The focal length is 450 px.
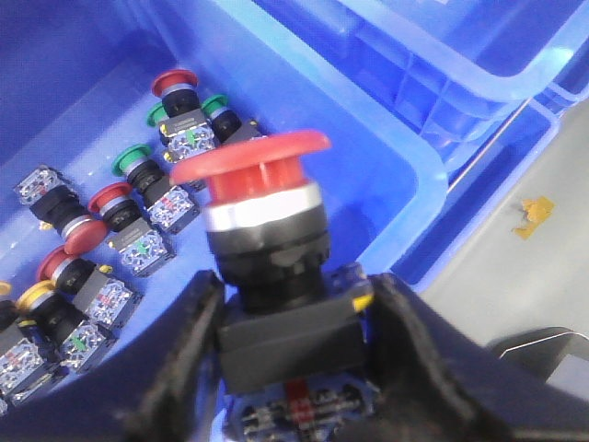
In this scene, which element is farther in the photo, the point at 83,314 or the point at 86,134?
the point at 86,134

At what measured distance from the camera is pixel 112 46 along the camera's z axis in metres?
0.42

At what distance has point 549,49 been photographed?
0.825ft

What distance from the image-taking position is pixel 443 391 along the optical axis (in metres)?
0.07

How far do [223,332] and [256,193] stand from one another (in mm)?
31

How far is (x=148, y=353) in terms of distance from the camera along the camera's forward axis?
0.08 meters

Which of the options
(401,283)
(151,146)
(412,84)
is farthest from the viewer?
(151,146)

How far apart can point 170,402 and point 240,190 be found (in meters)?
0.05

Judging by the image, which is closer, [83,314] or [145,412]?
[145,412]

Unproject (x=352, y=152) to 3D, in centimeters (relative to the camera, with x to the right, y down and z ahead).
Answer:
(3.6, -3.0, 28.5)

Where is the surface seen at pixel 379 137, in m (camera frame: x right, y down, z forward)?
(0.045, -0.034, 0.242)

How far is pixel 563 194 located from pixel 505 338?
376 millimetres

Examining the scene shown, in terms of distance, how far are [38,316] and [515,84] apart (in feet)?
1.22

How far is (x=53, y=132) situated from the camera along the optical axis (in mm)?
425

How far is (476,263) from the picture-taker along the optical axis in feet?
3.57

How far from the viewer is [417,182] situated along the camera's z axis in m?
0.24

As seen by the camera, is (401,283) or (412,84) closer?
(401,283)

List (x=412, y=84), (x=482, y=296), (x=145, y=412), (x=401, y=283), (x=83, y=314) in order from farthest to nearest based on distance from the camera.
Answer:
(x=482, y=296)
(x=83, y=314)
(x=412, y=84)
(x=401, y=283)
(x=145, y=412)

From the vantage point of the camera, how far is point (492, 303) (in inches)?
42.16

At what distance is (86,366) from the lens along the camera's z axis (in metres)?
0.36

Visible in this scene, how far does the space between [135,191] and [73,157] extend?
0.08 metres

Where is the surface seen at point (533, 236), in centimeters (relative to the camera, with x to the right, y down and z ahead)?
(57.4, 8.6, 109.7)

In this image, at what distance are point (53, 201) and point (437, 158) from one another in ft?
1.02
